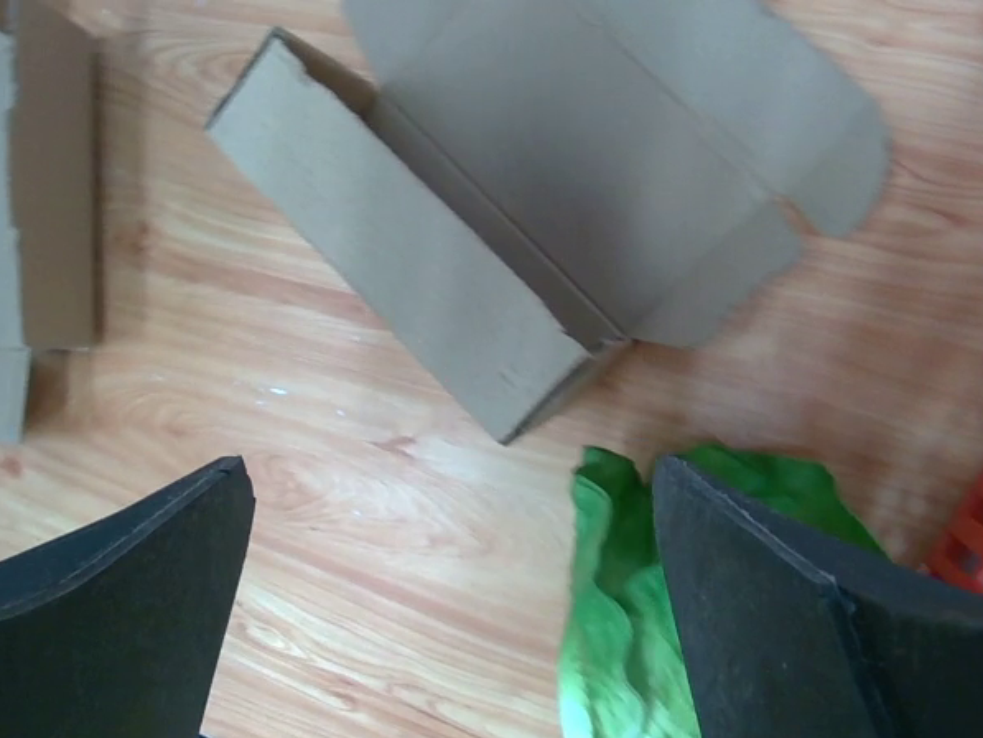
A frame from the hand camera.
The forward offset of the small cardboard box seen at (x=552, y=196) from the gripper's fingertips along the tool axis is 8 inches.
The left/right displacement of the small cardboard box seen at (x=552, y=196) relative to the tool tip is 2 inches right.
